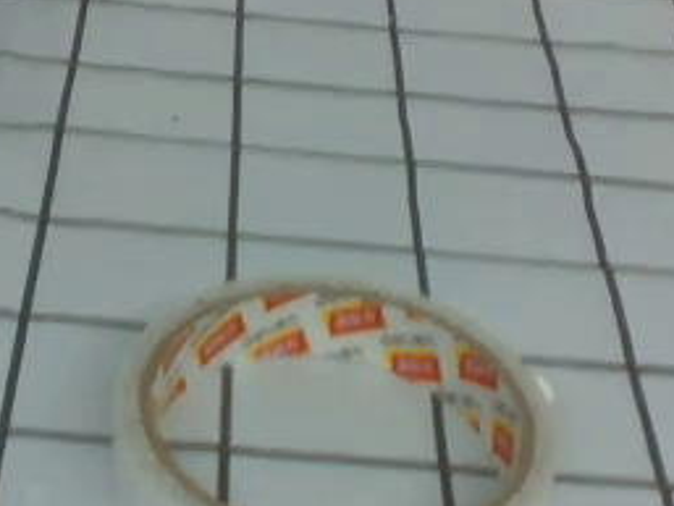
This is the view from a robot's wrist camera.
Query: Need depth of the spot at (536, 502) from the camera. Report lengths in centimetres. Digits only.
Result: 34.6
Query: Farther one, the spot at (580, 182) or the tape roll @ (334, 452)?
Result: spot at (580, 182)
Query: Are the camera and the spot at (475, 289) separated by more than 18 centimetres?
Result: yes
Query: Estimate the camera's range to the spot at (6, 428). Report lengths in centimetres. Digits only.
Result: 36.1
